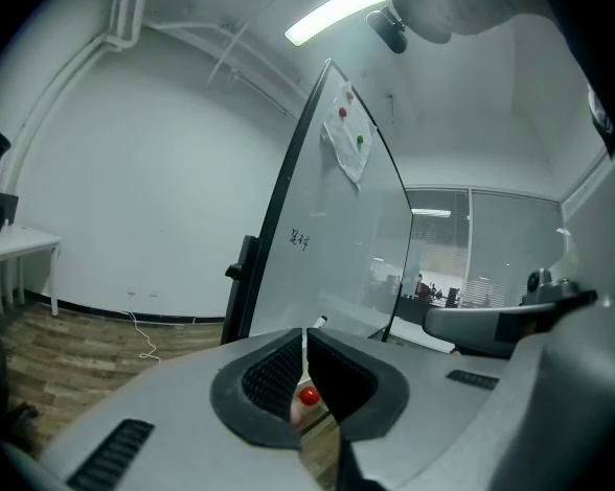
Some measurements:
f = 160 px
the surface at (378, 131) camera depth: 0.5m.
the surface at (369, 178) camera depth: 0.5m.
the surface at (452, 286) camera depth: 1.3m.
